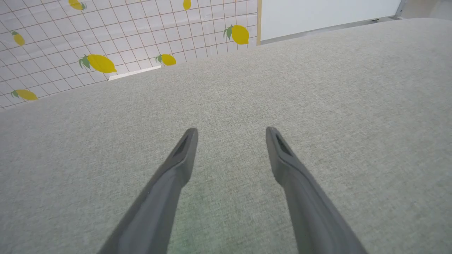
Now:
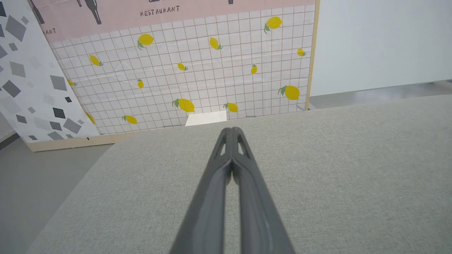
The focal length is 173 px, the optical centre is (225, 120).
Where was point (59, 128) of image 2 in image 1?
out of view
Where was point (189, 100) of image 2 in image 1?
[104, 55]
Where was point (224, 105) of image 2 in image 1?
[156, 58]
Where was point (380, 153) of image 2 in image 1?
[370, 91]
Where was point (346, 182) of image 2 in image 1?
[332, 151]
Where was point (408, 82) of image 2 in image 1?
[354, 19]
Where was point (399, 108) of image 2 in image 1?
[370, 31]
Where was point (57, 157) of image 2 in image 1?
out of view
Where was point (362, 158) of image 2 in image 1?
[346, 102]
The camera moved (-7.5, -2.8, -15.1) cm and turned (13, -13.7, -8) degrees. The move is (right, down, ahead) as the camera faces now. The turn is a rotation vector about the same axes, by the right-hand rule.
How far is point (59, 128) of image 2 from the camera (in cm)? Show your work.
In image 1: out of view, so can't triangulate
Depth by eye ≈ 104.6 cm
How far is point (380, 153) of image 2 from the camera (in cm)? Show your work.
In image 1: (370, 91)
Lens distortion: too large to triangulate
Depth by eye ≈ 29.1 cm
